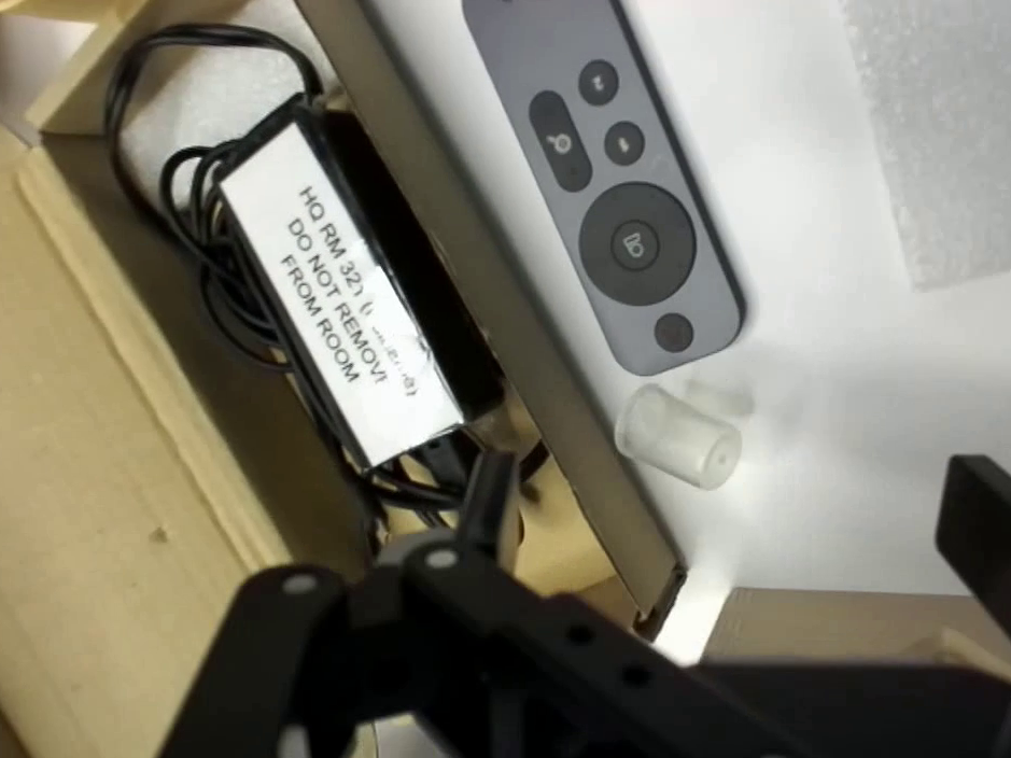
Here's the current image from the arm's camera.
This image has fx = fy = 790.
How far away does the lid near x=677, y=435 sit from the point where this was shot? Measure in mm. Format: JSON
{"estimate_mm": 271}

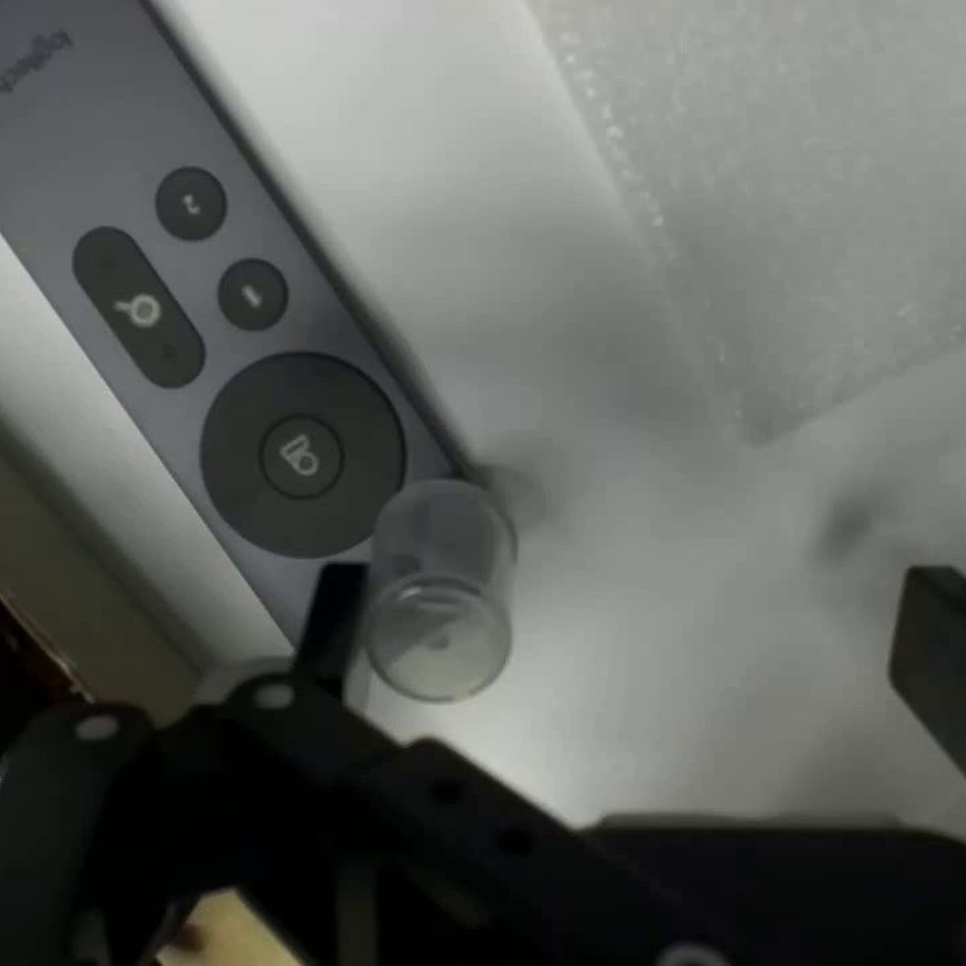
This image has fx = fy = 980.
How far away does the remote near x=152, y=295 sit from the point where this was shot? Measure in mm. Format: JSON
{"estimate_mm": 181}

